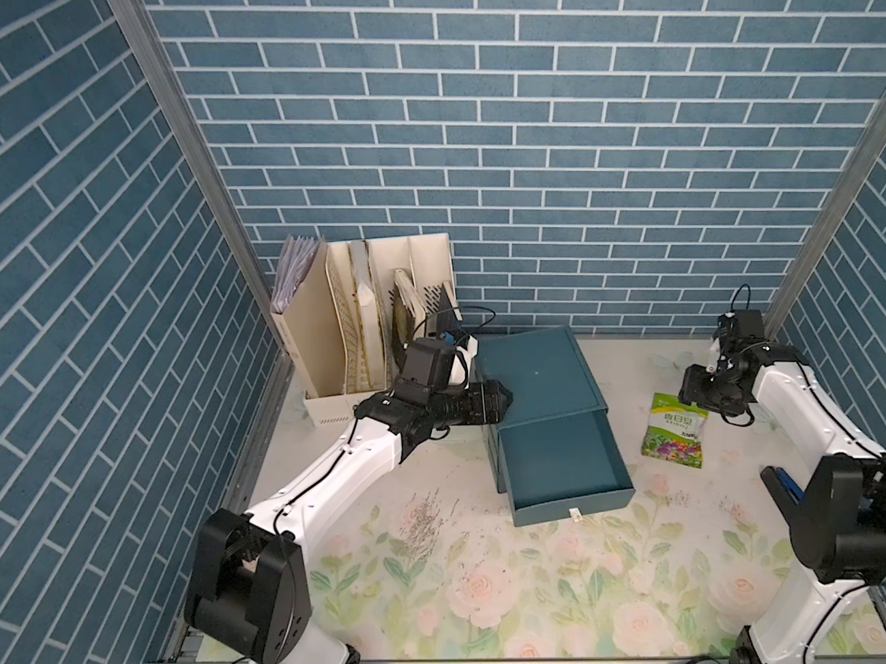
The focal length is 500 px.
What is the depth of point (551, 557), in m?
0.891
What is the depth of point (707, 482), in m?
0.989
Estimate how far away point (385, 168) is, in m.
0.950
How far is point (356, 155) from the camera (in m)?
0.923
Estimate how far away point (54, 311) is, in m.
0.626
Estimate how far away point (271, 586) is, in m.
0.426
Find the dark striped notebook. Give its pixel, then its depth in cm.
(436, 297), 117.5 cm
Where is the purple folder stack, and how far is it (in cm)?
(299, 253), 95.6 cm
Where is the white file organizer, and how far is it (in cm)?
(340, 321), 104.1 cm
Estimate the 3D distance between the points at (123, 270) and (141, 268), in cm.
3.7
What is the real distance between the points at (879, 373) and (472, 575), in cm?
80.8
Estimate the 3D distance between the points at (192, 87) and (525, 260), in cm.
66.4
